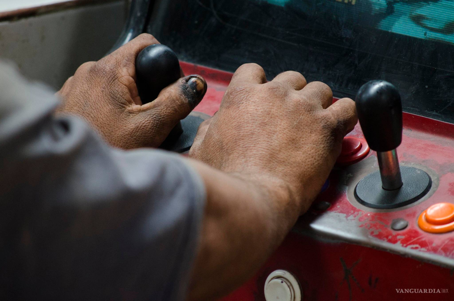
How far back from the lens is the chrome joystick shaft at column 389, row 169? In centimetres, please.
Estimated at 34.4 centimetres.
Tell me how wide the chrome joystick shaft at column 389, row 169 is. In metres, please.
It measures about 0.010 metres.
